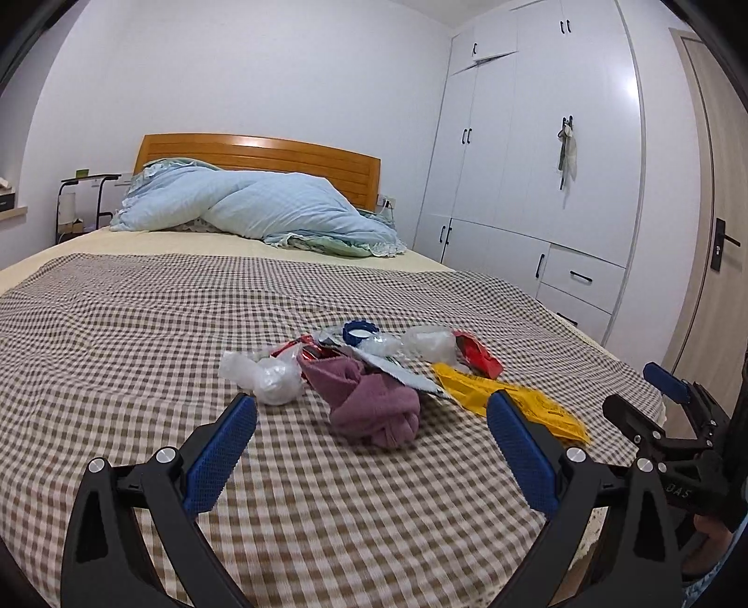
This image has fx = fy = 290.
[request] Please estimate the real-world length of the balled purple cloth, taking its longest visible dimension. [cm] Format: JSON
[reply] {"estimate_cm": 10.0}
